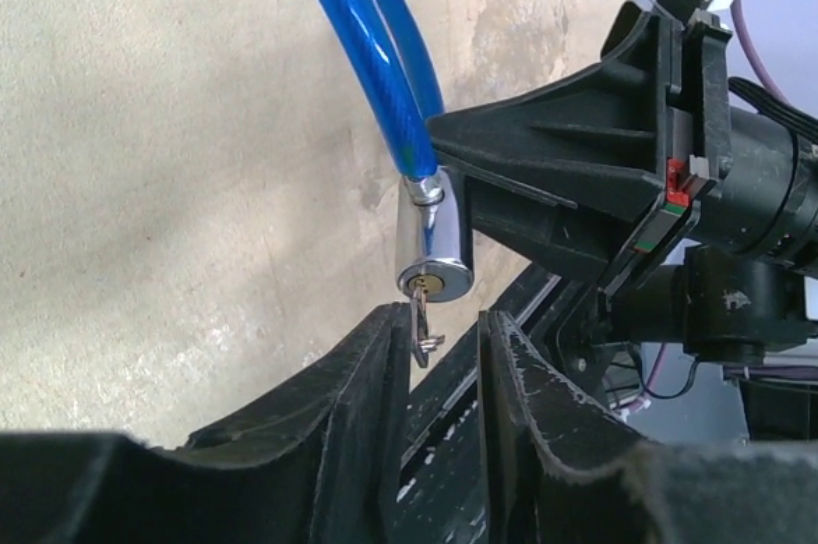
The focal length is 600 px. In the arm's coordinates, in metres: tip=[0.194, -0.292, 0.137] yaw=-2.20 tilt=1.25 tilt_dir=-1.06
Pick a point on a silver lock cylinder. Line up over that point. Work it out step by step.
Silver lock cylinder: pixel (433, 239)
Spot straight below the gripper: (184, 328)
Offset right in the image ≈ 0.021 m
Offset up in the image ≈ 0.026 m
Image right, in the arm's axes = (cos(yaw), sin(yaw)) = (cos(-2.20), sin(-2.20)) = (-0.589, -0.808)
Image up, in the arm's axes = (-sin(yaw), cos(yaw)) = (0.808, -0.589)
Move = offset right × image right + offset up × image up = 0.021 × (-0.589, -0.808) + 0.026 × (0.808, -0.589) = (0.009, -0.032) m
Goal = tip + move = (0.194, -0.292) + (0.009, -0.032) = (0.203, -0.324) m
Distance to move = √(0.009² + (-0.032)²) = 0.033 m
Already lined up (within 0.02 m)? 0.033 ≥ 0.02, so no
